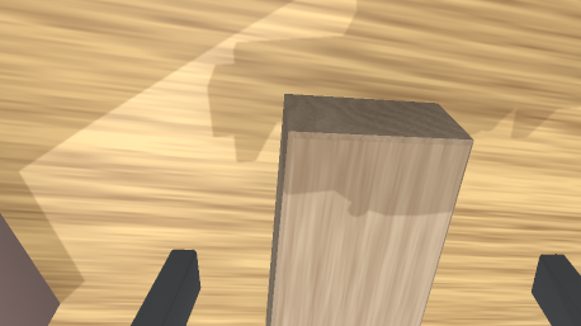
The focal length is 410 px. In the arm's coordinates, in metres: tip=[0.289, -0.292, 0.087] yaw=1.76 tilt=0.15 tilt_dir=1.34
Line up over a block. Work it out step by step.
Block: at (357, 234)
Going straight down, the gripper lands at: (353, 223)
Offset right in the picture ≈ 0.001 m
Offset up in the picture ≈ -0.004 m
Picture right, in the arm's axes = (cos(yaw), sin(yaw)) = (cos(1.76), sin(1.76)) = (-0.188, 0.982)
Picture up, in the arm's axes = (-sin(yaw), cos(yaw)) = (-0.982, -0.188)
Move = offset right × picture right + offset up × picture up = 0.001 × (-0.188, 0.982) + (-0.004) × (-0.982, -0.188) = (0.004, 0.002) m
Target = tip + move = (0.289, -0.292) + (0.004, 0.002) = (0.293, -0.290) m
Distance to move = √(0.004² + 0.002²) = 0.004 m
Lined up before the move (within 0.02 m)? 0.004 < 0.02, so yes
